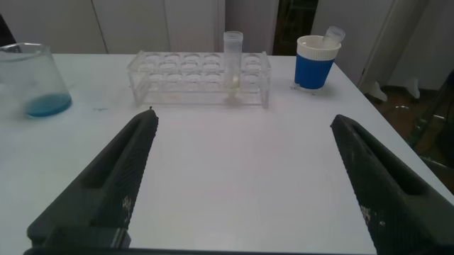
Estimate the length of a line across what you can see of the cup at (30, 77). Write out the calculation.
Real size ~ 12.3 cm
Edge pixels: (16, 44), (47, 115)
Size in pixels = sqrt((47 - 16)**2 + (115 - 44)**2) = 77 px
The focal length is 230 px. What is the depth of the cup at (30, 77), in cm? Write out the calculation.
Distance from the camera = focal length * real size / size in pixels = 230 * 12.3 / 77 = 36.7 cm
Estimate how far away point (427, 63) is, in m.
1.67
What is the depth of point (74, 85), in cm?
48.1
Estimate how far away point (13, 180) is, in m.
0.29
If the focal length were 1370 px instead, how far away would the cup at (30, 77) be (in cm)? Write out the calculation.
Distance from the camera = focal length * real size / size in pixels = 1370 * 12.3 / 77 = 218.8 cm
